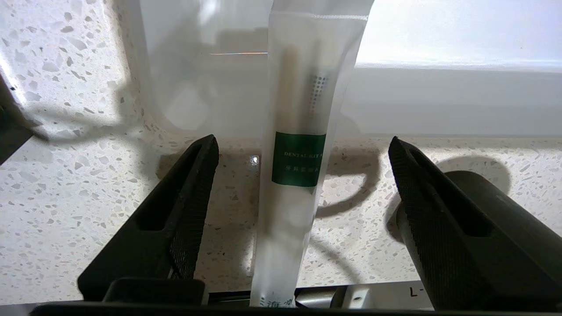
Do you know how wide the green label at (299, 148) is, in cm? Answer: 2.3 cm
